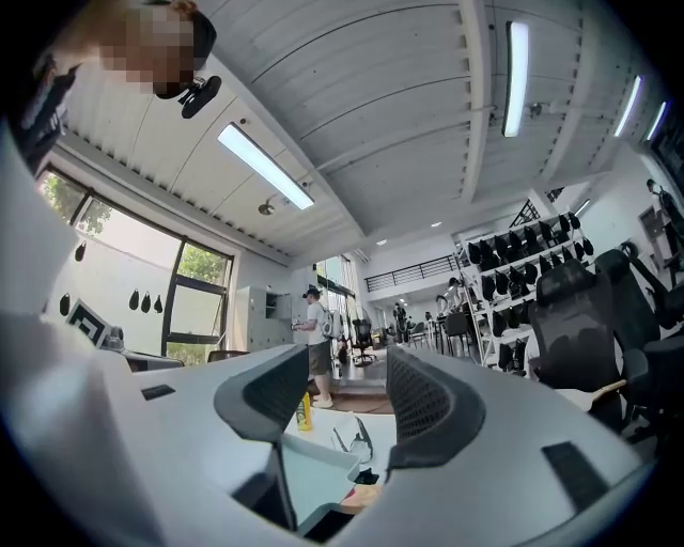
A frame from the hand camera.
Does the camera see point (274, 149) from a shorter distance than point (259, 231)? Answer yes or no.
yes
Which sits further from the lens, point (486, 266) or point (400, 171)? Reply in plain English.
Point (400, 171), I'd say.
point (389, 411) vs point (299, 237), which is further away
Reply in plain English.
Point (299, 237), it's more distant.
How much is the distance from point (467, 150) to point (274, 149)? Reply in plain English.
roughly 2.36m
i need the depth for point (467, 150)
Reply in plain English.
Roughly 1.51m from the viewpoint.
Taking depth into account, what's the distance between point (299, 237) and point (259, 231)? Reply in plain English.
Roughly 0.77m.
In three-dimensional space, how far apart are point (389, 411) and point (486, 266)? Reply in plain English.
About 2.02m, straight-line.
